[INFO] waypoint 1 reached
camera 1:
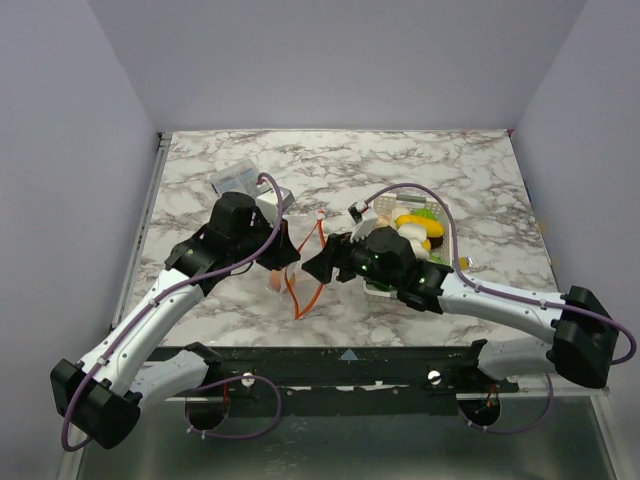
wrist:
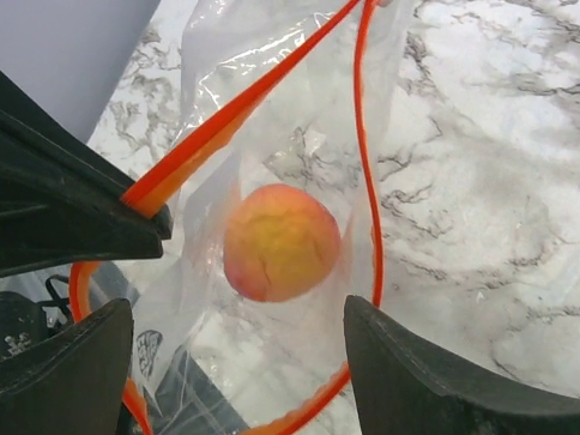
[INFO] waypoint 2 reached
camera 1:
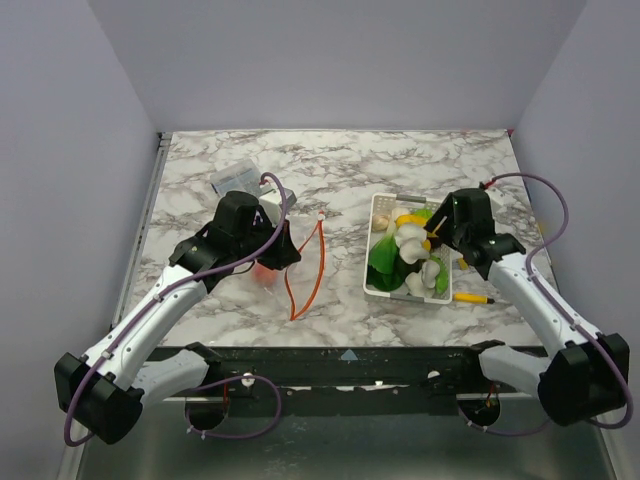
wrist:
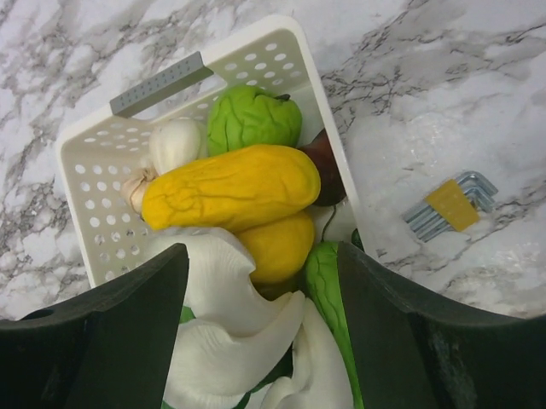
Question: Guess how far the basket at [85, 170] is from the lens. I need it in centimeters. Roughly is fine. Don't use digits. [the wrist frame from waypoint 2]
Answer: twenty-seven centimetres

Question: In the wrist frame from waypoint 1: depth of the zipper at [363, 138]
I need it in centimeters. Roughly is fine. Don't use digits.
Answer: thirty-four centimetres

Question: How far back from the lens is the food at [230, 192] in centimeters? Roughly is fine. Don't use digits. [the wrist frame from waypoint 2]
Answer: nineteen centimetres

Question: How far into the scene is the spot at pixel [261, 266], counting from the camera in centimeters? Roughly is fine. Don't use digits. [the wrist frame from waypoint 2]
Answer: twenty-two centimetres

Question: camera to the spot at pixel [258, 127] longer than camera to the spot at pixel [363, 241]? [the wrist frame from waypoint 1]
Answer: yes

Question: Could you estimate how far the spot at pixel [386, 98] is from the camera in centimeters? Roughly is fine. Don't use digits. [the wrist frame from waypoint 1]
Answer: thirty-five centimetres

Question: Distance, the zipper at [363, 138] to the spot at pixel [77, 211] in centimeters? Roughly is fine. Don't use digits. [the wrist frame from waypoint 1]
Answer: twenty-five centimetres

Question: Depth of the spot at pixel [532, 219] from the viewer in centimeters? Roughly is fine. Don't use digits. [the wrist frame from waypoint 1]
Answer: twenty-eight centimetres

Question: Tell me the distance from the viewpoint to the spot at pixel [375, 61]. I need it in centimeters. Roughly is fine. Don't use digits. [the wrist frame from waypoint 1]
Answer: thirty-six centimetres

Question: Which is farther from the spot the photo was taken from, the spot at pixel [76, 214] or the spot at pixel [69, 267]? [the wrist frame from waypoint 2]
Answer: the spot at pixel [69, 267]

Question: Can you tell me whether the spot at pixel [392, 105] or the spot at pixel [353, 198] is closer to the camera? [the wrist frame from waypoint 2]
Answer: the spot at pixel [353, 198]

